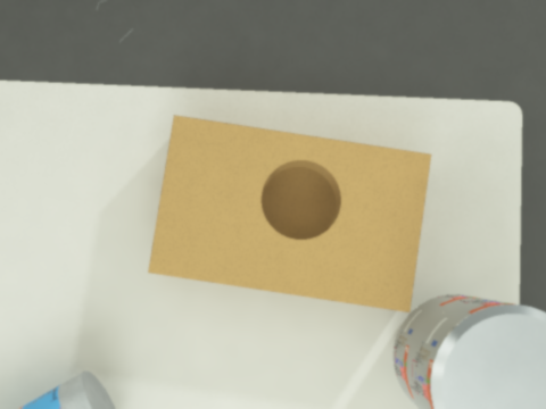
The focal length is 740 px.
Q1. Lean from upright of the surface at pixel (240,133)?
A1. 90 degrees

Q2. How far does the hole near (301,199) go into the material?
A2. 31 mm

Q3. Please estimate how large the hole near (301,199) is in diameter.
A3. 45 mm

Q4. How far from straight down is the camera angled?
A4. 4 degrees

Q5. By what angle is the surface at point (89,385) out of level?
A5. 89 degrees

